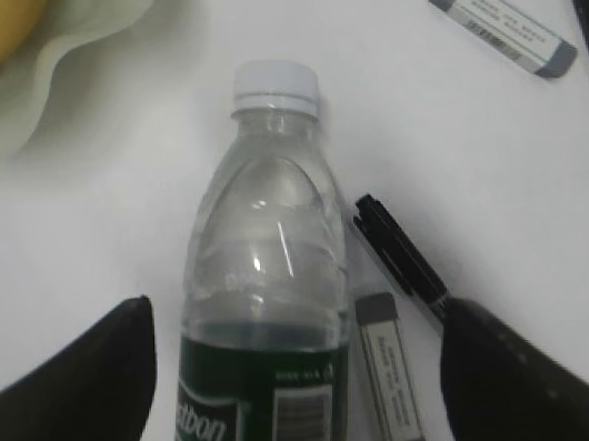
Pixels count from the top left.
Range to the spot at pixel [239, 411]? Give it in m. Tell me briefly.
In camera coordinates, the spot at pixel [239, 411] has a depth of 0.170 metres.
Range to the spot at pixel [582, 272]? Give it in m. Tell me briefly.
In camera coordinates, the spot at pixel [582, 272] has a depth of 0.231 metres.
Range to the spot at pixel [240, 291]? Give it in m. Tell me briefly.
In camera coordinates, the spot at pixel [240, 291] has a depth of 0.179 metres.
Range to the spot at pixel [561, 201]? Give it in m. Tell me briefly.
In camera coordinates, the spot at pixel [561, 201] has a depth of 0.232 metres.
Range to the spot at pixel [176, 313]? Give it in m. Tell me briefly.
In camera coordinates, the spot at pixel [176, 313] has a depth of 0.225 metres.
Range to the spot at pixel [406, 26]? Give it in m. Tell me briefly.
In camera coordinates, the spot at pixel [406, 26] has a depth of 0.234 metres.
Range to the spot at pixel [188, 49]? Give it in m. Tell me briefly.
The spot at pixel [188, 49] has a depth from the camera of 0.231 metres.
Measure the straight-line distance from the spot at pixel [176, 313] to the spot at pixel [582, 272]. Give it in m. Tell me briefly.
The distance from the spot at pixel [176, 313] to the spot at pixel [582, 272] is 0.168 metres.
